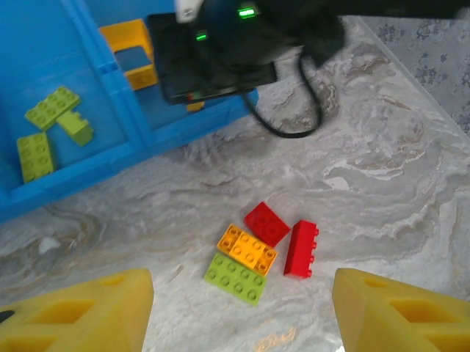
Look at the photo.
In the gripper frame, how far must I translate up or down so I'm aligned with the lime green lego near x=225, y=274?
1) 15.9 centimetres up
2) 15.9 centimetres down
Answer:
2
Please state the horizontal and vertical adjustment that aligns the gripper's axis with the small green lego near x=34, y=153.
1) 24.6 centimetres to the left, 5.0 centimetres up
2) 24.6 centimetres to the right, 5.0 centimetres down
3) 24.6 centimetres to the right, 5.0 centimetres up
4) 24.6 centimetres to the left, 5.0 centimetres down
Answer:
4
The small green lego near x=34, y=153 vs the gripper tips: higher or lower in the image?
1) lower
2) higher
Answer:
2
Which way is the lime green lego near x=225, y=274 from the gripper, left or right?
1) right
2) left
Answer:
2
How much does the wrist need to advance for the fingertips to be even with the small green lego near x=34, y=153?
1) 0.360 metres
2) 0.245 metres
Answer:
2
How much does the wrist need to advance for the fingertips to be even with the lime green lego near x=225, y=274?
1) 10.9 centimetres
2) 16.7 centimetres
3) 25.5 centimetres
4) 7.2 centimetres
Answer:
2
